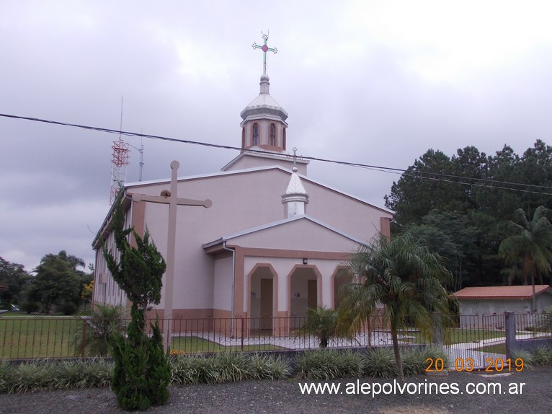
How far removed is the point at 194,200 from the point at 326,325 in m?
4.69

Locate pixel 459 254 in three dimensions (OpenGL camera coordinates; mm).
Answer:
(14507, -3734, -38812)

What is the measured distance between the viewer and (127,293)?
8492 millimetres

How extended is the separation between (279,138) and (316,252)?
40.5 feet

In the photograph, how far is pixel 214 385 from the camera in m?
9.78

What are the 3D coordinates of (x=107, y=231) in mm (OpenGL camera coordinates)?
(-10074, -1439, -29250)

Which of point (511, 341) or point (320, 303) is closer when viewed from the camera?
point (511, 341)

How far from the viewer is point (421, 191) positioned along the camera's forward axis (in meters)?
46.8

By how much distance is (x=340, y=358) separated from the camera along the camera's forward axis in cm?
1102

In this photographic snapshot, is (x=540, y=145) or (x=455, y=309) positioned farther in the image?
(x=540, y=145)

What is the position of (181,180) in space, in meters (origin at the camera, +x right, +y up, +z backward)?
(-4.27, 1.19, -22.11)

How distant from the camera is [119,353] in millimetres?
8141

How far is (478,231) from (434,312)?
108 ft

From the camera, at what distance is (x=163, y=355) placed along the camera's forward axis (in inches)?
332

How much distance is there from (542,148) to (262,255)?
31754mm

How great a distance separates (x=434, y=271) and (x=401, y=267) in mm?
688

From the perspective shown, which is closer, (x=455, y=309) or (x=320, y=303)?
(x=455, y=309)

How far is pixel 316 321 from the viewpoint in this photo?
1270 cm

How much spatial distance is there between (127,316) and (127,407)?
4363 millimetres

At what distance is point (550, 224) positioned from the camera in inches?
1384

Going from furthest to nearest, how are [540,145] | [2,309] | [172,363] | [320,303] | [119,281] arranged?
[2,309] → [540,145] → [320,303] → [172,363] → [119,281]

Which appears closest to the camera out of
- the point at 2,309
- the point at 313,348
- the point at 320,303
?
the point at 313,348

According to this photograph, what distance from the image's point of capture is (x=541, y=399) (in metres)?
9.76
